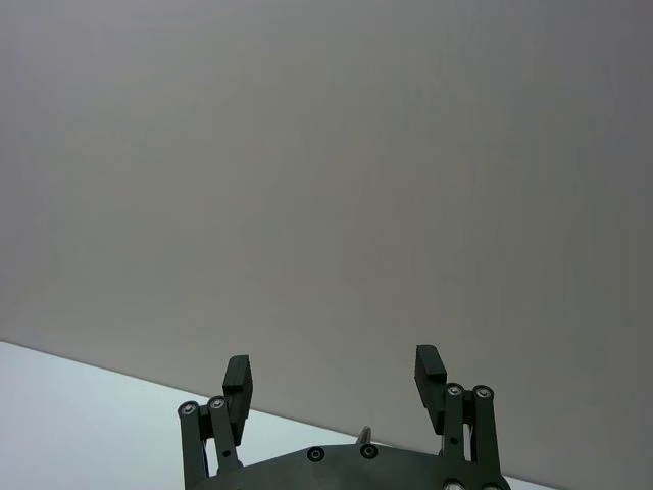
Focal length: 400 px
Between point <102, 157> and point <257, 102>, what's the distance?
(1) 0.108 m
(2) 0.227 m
(2) 0.227 m

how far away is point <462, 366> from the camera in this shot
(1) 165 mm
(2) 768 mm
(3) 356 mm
(3) 356 mm

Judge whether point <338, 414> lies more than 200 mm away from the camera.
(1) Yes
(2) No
(1) Yes

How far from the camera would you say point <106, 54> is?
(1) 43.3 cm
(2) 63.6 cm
(1) 43.3 cm

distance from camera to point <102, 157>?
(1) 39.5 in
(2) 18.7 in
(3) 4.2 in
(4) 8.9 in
(2) 18.7 in

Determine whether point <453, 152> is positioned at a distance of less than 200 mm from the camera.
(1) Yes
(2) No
(2) No

